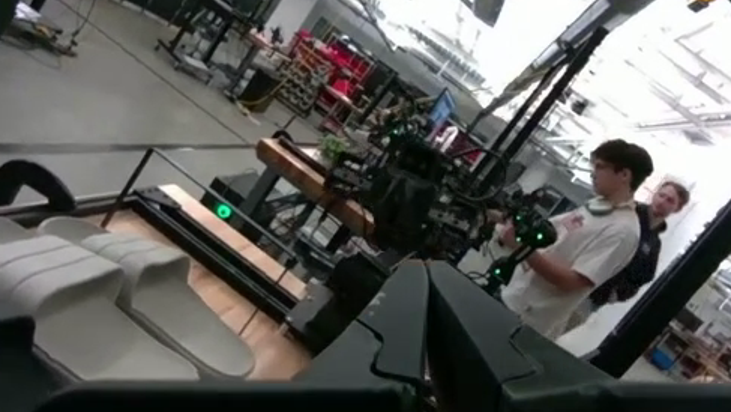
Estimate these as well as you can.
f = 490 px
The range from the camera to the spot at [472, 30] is 15.7 ft.
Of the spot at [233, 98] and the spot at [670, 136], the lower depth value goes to the spot at [670, 136].
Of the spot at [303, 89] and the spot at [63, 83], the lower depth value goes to the spot at [63, 83].
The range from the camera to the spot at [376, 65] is 16.1 ft.
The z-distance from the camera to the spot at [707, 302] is 12.6 ft.
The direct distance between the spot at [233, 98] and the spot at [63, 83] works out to 6.7 ft.
